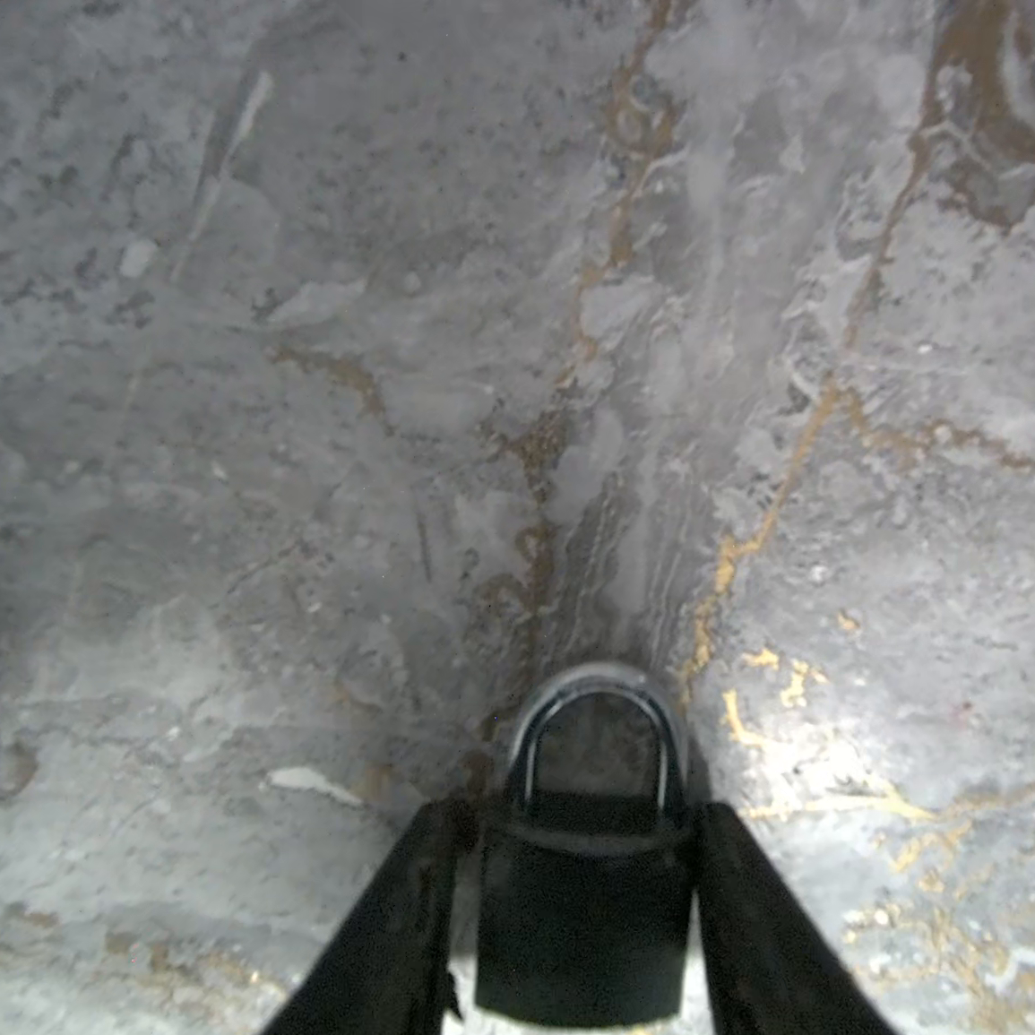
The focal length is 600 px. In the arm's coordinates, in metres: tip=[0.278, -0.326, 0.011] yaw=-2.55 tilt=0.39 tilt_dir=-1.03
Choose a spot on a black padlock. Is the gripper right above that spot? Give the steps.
Black padlock: pixel (582, 917)
Where the gripper would land: (574, 851)
Gap right in the picture ≈ 0.001 m
Gap up in the picture ≈ -0.004 m
Picture right, in the arm's axes = (cos(yaw), sin(yaw)) = (cos(-2.55), sin(-2.55)) = (-0.830, -0.558)
Picture up, in the arm's axes = (-sin(yaw), cos(yaw)) = (0.558, -0.830)
Move = gap right × picture right + gap up × picture up = 0.001 × (-0.830, -0.558) + (-0.004) × (0.558, -0.830) = (-0.003, 0.003) m
Goal = tip + move = (0.278, -0.326) + (-0.003, 0.003) = (0.275, -0.323) m
Length of the move = √((-0.003)² + 0.003²) = 0.004 m
Lined up (within 0.02 m)? 0.004 < 0.02, so yes
